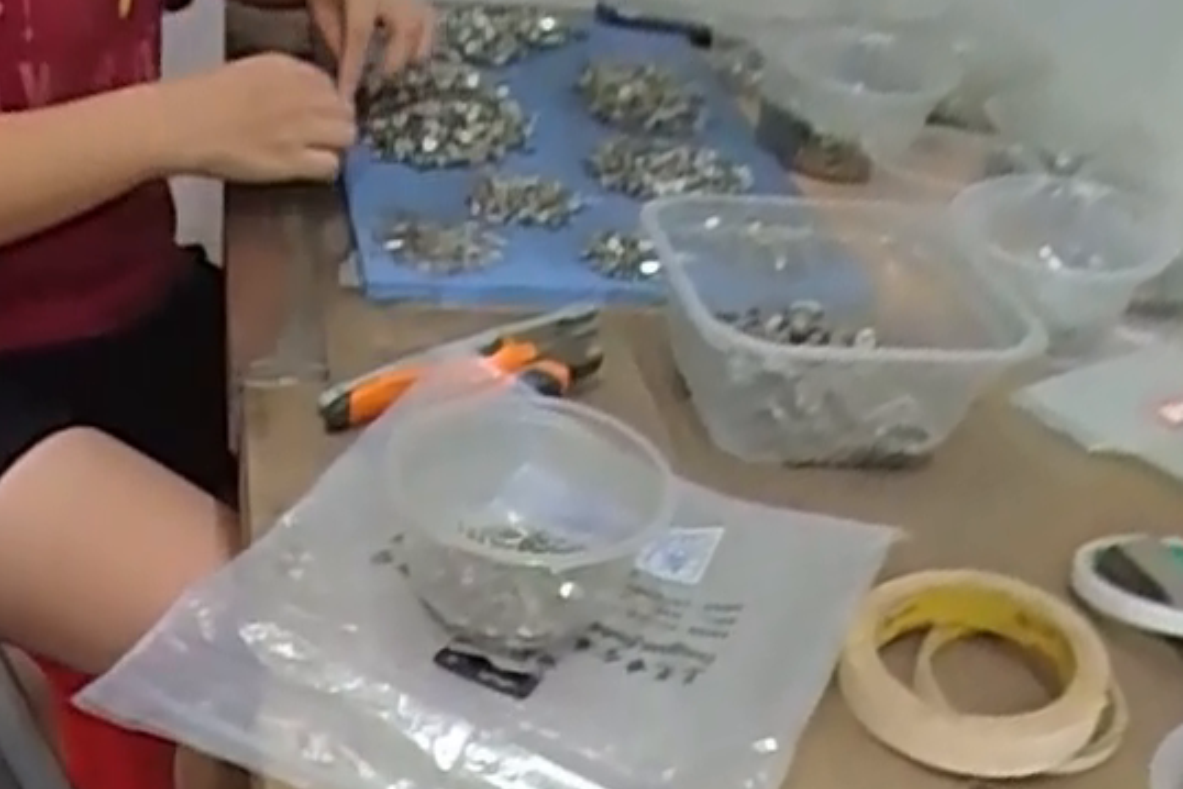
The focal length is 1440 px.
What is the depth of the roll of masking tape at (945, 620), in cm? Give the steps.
Endpoints: (838, 674), (1113, 674)
Physical span ≈ 10.8 cm
Apparent span = 1113 − 838 = 275 px
Distance from the camera = focal length × physical span / apparent span = 1440 × 10.8 / 275 = 56.6 cm
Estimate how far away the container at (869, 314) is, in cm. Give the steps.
Endpoints: (669, 334), (1046, 334)
Physical span ≈ 19.9 cm
Apparent span = 1046 − 669 = 377 px
Distance from the camera = focal length × physical span / apparent span = 1440 × 19.9 / 377 = 76.0 cm
